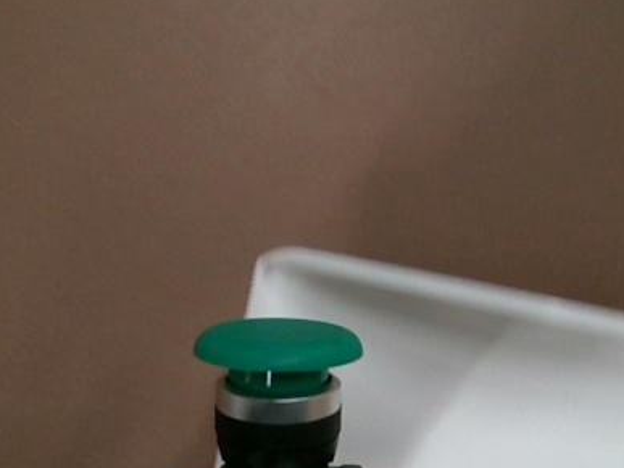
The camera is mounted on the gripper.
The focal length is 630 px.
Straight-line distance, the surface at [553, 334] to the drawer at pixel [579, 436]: 36 millimetres.
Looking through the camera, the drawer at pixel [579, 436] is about 202 millimetres away.
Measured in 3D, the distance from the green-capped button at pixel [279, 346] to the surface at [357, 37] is 186 millimetres.
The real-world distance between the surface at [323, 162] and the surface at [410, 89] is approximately 51 millimetres.
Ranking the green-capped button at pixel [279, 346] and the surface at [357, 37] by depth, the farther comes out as the surface at [357, 37].
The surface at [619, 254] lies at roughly 291 millimetres from the camera.
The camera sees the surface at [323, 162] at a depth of 280 millimetres.
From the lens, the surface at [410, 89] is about 283 millimetres away.
